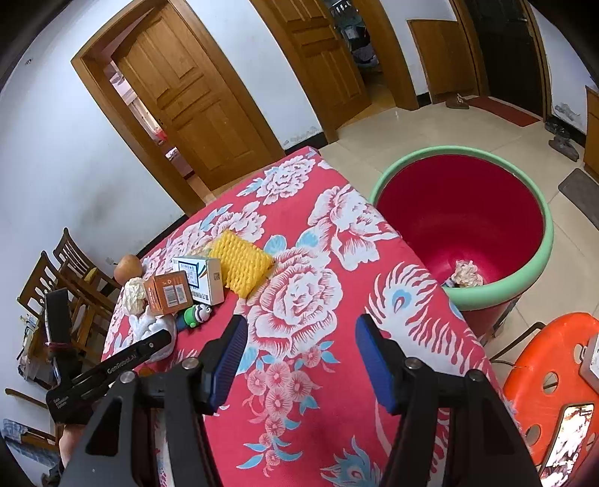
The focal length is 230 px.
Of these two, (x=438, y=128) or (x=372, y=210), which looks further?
(x=438, y=128)

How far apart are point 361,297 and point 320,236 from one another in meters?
0.09

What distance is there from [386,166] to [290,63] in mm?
1017

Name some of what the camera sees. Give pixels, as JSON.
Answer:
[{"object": "orange stool", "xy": [554, 386]}]

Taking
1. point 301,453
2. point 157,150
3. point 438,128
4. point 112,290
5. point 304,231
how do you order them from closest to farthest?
point 301,453 → point 304,231 → point 438,128 → point 157,150 → point 112,290

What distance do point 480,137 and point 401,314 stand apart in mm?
1646

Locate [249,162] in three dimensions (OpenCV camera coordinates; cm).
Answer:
(-46.3, -87.8, 190.0)

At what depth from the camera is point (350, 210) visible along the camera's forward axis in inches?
9.58

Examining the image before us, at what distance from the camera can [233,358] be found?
9.4cm

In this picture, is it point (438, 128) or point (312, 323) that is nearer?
point (312, 323)

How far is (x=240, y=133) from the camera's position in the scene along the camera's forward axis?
5.497 ft

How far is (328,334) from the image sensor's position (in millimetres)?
168

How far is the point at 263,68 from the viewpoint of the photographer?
3.838ft

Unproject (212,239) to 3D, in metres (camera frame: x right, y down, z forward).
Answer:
(-0.139, -0.034, 0.345)

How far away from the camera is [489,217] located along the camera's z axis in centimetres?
28.0

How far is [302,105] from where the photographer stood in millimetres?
1435

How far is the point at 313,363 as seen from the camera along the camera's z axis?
0.16m

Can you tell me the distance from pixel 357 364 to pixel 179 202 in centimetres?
196.3
